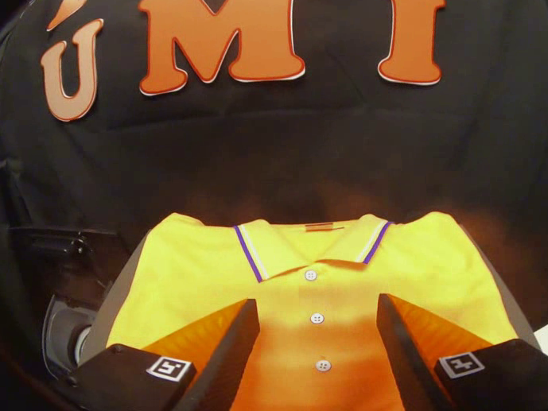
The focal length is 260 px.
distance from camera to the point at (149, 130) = 58.3 centimeters
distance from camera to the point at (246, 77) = 49.5 centimeters
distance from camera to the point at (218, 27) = 42.1 centimeters
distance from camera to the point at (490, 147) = 52.7 centimeters
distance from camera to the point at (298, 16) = 40.0 centimeters
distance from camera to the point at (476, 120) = 49.2 centimeters
